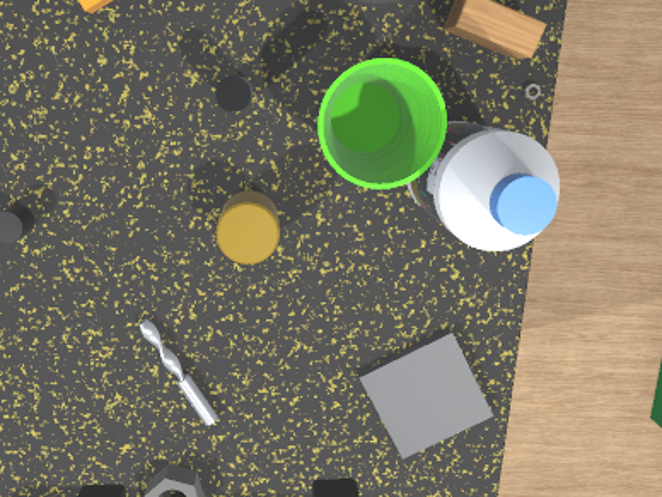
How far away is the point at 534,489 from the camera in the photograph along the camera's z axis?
5.396ft

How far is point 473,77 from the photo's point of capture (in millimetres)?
469

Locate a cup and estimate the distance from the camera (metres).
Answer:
[383, 123], 0.467 metres

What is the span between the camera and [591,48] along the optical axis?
55.44 inches

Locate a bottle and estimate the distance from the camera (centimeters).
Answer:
[488, 187], 36.5 centimeters

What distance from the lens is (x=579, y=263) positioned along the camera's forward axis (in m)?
1.518

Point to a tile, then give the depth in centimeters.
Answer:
(425, 393), 51.4 centimeters

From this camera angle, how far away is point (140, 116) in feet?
1.490

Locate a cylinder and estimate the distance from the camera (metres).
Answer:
(248, 228), 0.430 metres

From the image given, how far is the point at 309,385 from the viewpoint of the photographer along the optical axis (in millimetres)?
513

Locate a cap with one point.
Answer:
[12,222]

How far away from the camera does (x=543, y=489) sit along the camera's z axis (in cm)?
164.7
